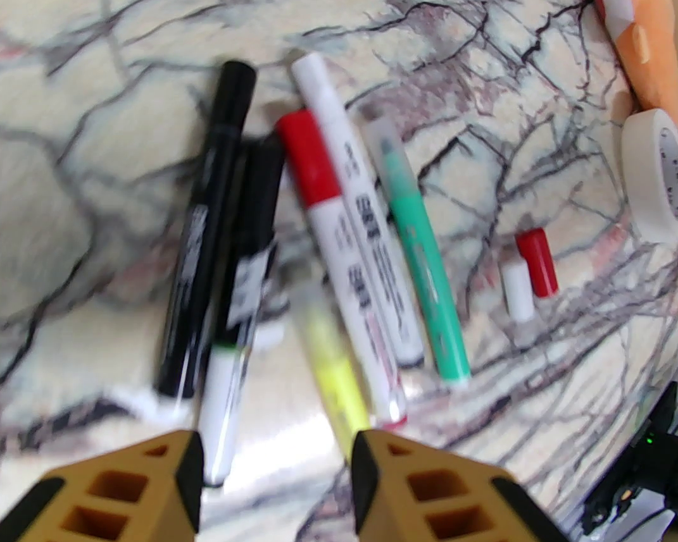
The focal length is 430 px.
Find the distance between the pens at pixel (353, 212) and the camera. Measured from the camera, the pens at pixel (353, 212) is 17.0 centimeters away.
What's the range from the camera to the spot at pixel (547, 169)? The depth of the spot at pixel (547, 169) is 23.4 centimeters.
Depth check: is the spot at pixel (428, 322) in front of the spot at pixel (236, 231) from the camera's point of view? True or false? False
I want to know how far the spot at pixel (437, 125) is from the camera. The spot at pixel (437, 125) lies at roughly 20.1 centimeters from the camera.
So how far away from us is the spot at pixel (599, 59) in this picture? The spot at pixel (599, 59) is at a depth of 27.2 centimeters.
how far is the pens at pixel (353, 212) from the spot at pixel (414, 286) in real life The 3D distance between the spot at pixel (414, 286) and the pens at pixel (353, 212) comes to 4.9 centimeters.
Between the spot at pixel (236, 231) and the spot at pixel (599, 59), what's the distance? The actual distance between the spot at pixel (236, 231) and the spot at pixel (599, 59) is close to 33.8 centimeters.
How far do you reckon the spot at pixel (312, 534) is from the spot at pixel (547, 169)? The spot at pixel (312, 534) and the spot at pixel (547, 169) are 24.7 centimeters apart.
